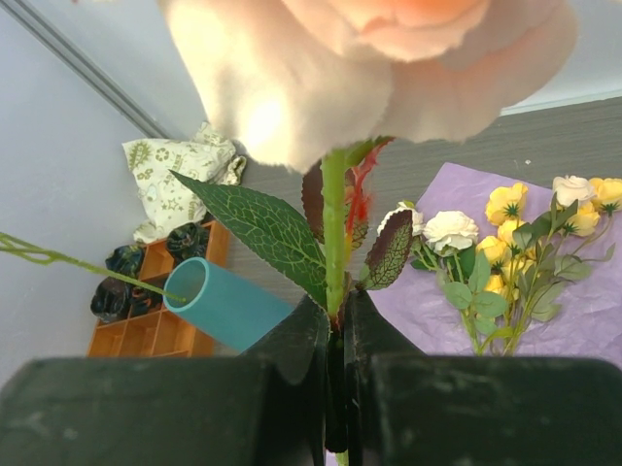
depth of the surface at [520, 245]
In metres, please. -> 0.486
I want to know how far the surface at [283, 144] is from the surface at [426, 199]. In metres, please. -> 0.627
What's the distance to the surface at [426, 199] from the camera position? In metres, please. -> 0.662
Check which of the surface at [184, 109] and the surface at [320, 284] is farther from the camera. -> surface at [184, 109]
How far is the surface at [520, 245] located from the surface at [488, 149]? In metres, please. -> 0.229
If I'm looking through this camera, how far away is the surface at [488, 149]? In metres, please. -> 0.656
